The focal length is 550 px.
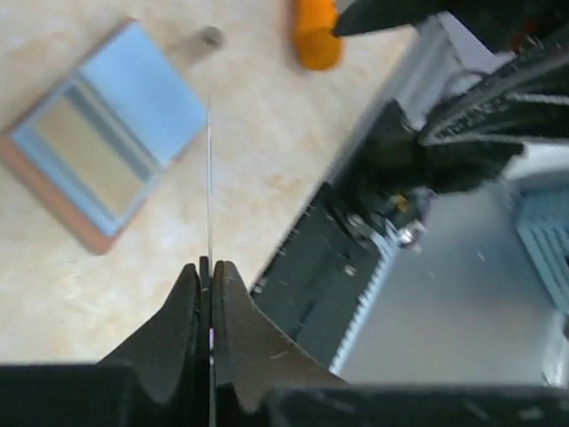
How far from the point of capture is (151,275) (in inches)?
15.93

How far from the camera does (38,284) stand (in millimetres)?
339

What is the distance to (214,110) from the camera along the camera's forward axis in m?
0.48

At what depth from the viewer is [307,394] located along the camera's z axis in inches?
1.32

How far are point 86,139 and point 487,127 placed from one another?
252 mm

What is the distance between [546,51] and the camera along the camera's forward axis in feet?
0.73

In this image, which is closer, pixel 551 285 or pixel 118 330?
pixel 118 330

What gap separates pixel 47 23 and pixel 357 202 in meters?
0.35

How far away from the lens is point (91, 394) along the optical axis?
0.03 metres

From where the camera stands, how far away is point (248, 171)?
496mm

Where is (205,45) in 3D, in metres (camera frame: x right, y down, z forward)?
(-0.071, -0.148, 0.480)

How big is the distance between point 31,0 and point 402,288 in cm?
47.6

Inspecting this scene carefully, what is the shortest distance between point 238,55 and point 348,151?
0.561 ft

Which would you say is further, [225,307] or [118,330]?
[118,330]

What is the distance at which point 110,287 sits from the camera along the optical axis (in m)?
0.38

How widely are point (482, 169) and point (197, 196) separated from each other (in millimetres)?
262

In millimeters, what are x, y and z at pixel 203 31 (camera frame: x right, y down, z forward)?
(-66, -147, 439)

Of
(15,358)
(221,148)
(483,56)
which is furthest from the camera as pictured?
(483,56)

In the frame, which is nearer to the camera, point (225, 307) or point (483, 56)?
point (225, 307)

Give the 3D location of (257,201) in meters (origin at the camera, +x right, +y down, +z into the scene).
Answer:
(-0.026, -0.011, 0.500)

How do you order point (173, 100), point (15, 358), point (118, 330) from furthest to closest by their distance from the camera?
1. point (173, 100)
2. point (118, 330)
3. point (15, 358)

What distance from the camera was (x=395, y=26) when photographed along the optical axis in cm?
28.8

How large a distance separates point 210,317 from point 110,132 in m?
0.31
